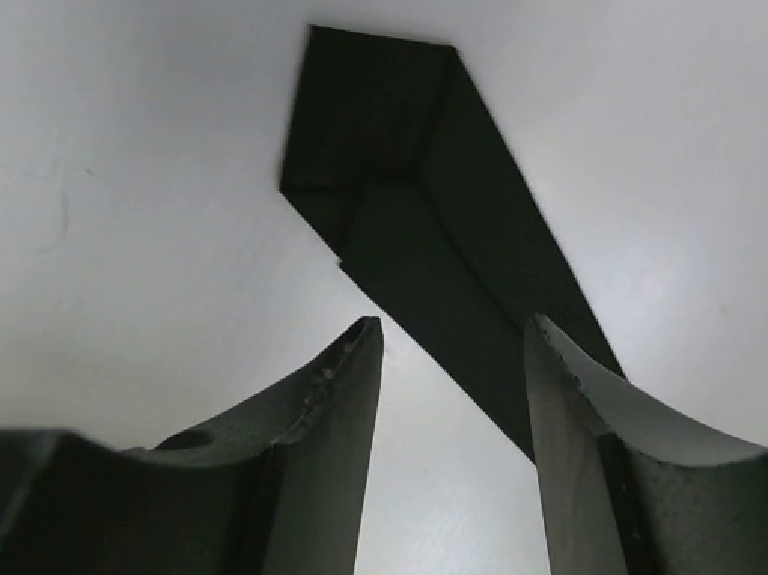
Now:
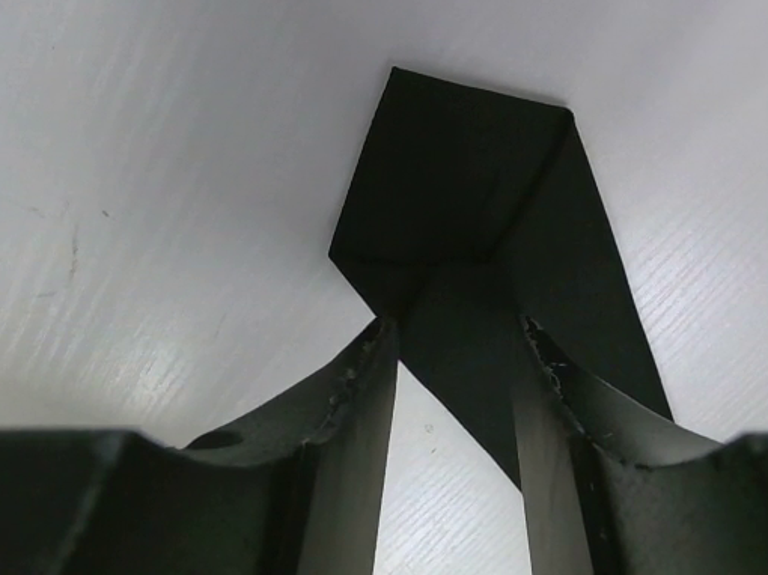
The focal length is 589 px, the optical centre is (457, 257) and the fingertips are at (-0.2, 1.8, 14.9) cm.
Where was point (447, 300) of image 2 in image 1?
[382, 222]
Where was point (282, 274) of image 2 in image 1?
[241, 211]
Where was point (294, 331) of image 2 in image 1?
[257, 262]
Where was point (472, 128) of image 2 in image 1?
[379, 70]
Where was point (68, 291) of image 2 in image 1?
[62, 244]
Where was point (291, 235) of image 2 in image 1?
[245, 176]
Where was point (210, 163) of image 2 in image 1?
[172, 118]
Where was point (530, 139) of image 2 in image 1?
[426, 74]
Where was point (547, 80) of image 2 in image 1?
[432, 24]
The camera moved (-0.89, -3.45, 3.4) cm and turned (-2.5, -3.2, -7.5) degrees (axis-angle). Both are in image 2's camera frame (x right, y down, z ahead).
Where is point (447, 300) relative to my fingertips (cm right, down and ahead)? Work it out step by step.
Match in image 1: (382, 222)
Lens distortion: small
Without the rotation = (382, 222) rotated by (2.5, 3.2, 7.5) degrees = (422, 189)
Parallax in y = 189 - 300 = -111 px
Pixels from centre = 189 - 257 = -68 px
Depth = (focal length × move down - pixels from centre × move ahead) / parallax = (589 × (-3.45) - (-68) × 3.4) / (-111) = (-2032.05 - (-231.2)) / (-111) = -1800.85 / (-111) = 16.2 cm
Right of the camera = (x - centre x) × depth / focal length = (447 - 457) × 16.2 / 589 = -0.3 cm
Down from the camera = (y - centre y) × depth / focal length = (300 - 257) × 16.2 / 589 = 1.2 cm
From the fingertips = (right, down, depth) - fingertips = (-0.3, 1.2, 16.2) - (-0.2, 1.8, 14.9) = (-0.1, -0.6, 1.3) cm
Between the fingers? maybe
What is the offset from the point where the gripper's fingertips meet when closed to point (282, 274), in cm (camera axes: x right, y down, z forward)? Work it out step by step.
Match in image 1: (241, 211)
Lens distortion: small
Without the rotation = (241, 211) rotated by (2.5, 3.2, 7.5) degrees = (286, 161)
Parallax in y = 161 - 274 = -113 px
Pixels from centre = 161 - 257 = -96 px
Depth = (focal length × move down - pixels from centre × move ahead) / parallax = (589 × (-3.45) - (-96) × 3.4) / (-113) = (-2032.05 - (-326.4)) / (-113) = -1705.65 / (-113) = 15.1 cm
Right of the camera = (x - centre x) × depth / focal length = (282 - 457) × 15.1 / 589 = -4.5 cm
Down from the camera = (y - centre y) × depth / focal length = (274 - 257) × 15.1 / 589 = 0.4 cm
From the fingertips = (right, down, depth) - fingertips = (-4.5, 0.4, 15.1) - (-0.2, 1.8, 14.9) = (-4.3, -1.4, 0.2) cm
Between the fingers? maybe
